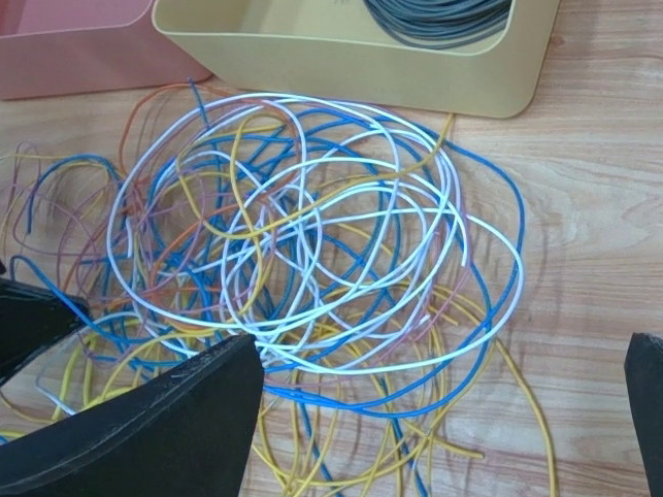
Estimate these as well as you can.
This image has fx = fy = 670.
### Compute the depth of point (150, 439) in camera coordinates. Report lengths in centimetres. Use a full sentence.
The depth of point (150, 439) is 10.0 centimetres.

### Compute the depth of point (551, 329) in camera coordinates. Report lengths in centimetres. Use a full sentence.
The depth of point (551, 329) is 27.3 centimetres.

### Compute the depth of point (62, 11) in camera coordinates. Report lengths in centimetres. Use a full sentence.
The depth of point (62, 11) is 47.0 centimetres.

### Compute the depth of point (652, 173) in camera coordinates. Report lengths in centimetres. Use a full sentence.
The depth of point (652, 173) is 27.1 centimetres.

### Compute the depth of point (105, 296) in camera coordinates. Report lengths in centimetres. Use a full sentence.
The depth of point (105, 296) is 38.7 centimetres.

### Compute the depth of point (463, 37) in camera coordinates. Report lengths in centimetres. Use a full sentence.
The depth of point (463, 37) is 32.7 centimetres.

